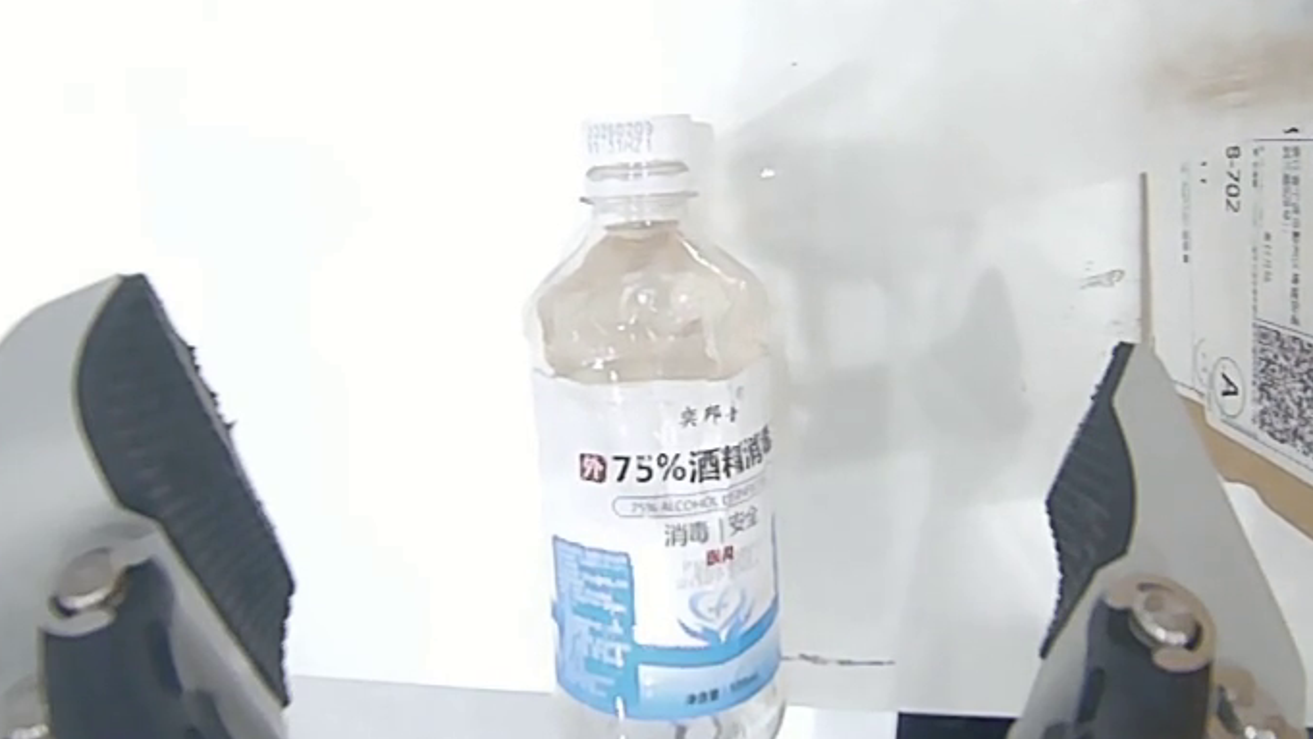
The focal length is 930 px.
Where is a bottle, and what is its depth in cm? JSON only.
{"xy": [650, 330], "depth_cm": 22.8}
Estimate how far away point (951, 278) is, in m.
0.277
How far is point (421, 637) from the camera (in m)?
0.309
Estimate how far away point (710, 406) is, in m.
0.228
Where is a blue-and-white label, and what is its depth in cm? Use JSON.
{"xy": [658, 508], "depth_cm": 23.0}
